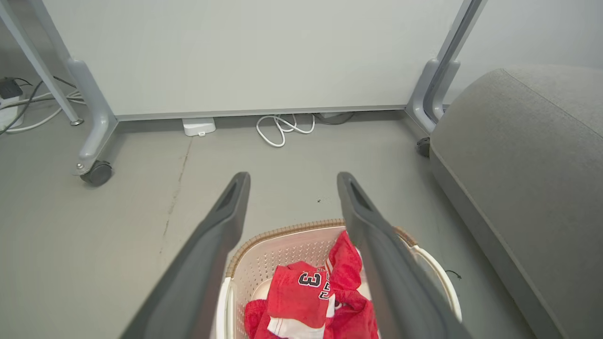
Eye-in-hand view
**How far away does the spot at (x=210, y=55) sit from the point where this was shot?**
About 55.3 cm

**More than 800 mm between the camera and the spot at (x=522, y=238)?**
No

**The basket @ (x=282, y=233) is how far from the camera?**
About 34.9 cm

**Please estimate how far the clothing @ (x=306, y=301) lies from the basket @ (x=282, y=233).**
About 9.7 cm

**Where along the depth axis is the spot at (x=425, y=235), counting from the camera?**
About 52.9 cm

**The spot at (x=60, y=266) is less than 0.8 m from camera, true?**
Yes

